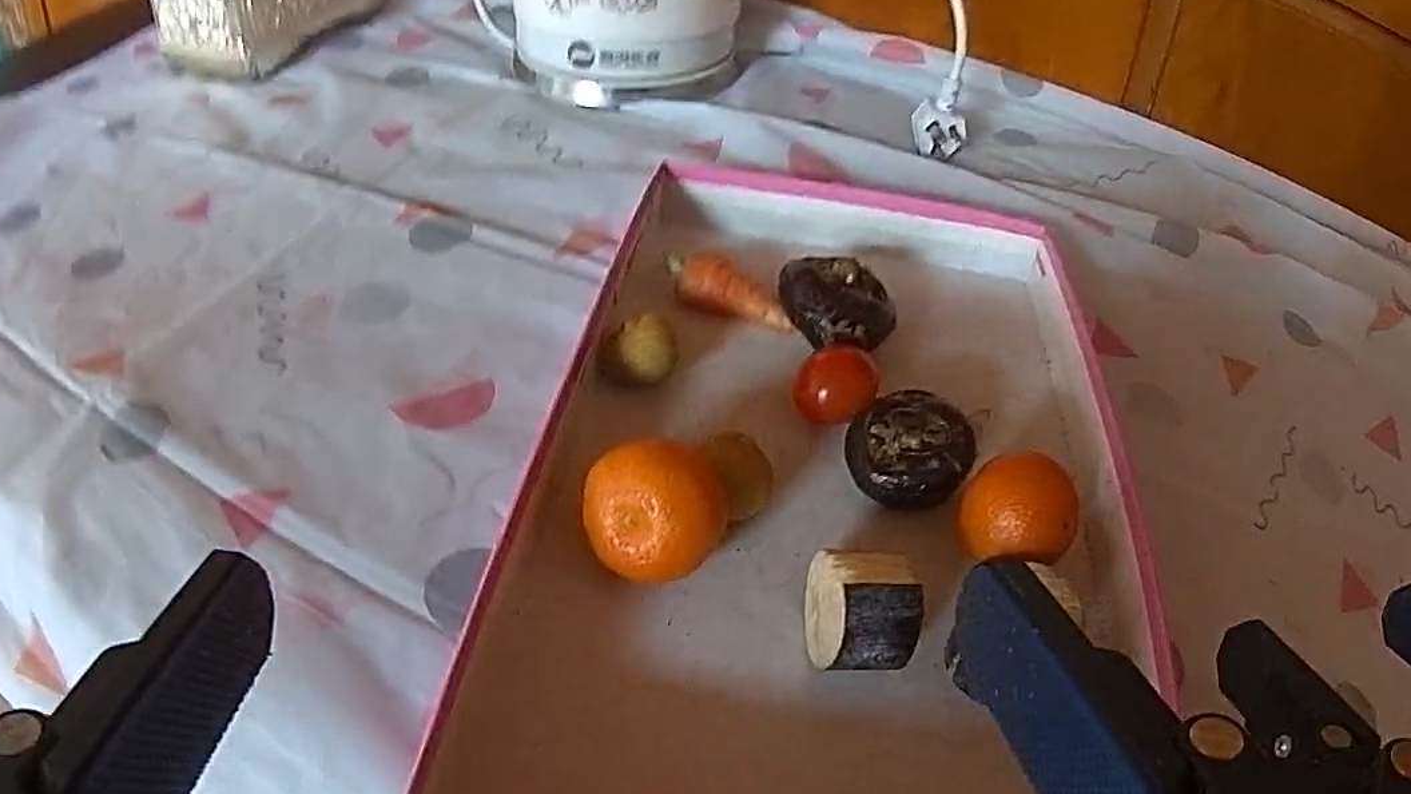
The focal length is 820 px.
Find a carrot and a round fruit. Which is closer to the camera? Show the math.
Carrot: pixel (704, 281), depth ≈ 32.1 cm
Round fruit: pixel (654, 497), depth ≈ 21.4 cm
Depths: 21.4 < 32.1
Closer: round fruit
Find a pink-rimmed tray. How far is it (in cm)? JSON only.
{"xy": [654, 745], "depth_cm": 19.1}
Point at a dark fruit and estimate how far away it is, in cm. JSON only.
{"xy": [905, 449], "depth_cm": 24.4}
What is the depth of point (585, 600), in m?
0.225
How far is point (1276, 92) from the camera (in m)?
0.415
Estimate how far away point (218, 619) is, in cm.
8.9
